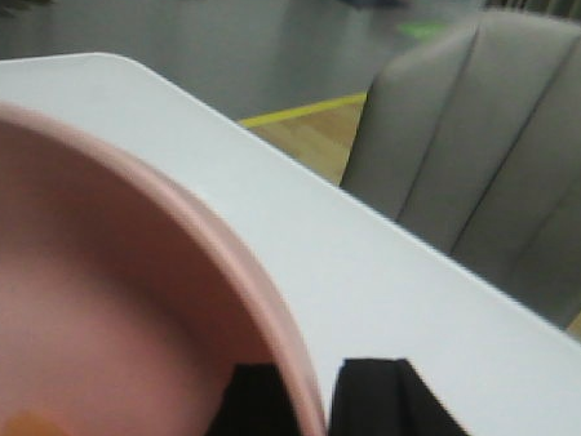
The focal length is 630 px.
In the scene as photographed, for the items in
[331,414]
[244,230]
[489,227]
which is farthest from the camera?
[489,227]

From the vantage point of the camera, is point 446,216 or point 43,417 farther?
point 446,216

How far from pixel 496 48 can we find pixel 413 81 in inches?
5.68

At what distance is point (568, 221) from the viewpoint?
3.152 feet

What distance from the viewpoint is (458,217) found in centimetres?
110.9

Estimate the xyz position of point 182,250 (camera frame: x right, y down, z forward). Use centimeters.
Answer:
(-2.2, 0.7, 12.8)

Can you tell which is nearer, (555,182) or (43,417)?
(43,417)

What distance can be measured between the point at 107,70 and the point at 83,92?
8.0cm

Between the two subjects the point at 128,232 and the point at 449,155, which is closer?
the point at 128,232

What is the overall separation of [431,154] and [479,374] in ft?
2.117

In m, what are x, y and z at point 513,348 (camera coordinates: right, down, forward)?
(0.192, 0.113, 0.542)

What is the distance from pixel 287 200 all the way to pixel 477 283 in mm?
205

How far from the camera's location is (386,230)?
65.3 cm

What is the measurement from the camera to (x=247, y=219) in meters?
0.599

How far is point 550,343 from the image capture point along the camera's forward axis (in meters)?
0.562

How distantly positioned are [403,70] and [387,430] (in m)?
0.990

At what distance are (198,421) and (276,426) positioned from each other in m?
0.059

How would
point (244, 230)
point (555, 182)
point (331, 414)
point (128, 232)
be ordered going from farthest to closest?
1. point (555, 182)
2. point (244, 230)
3. point (128, 232)
4. point (331, 414)

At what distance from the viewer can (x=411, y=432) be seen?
0.298ft

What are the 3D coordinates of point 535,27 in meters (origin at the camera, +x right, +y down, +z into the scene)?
(0.393, -0.305, 1.028)

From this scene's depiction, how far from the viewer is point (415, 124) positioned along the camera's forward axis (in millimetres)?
1065

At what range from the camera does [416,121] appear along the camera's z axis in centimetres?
106.4

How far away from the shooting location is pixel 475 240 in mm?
1100
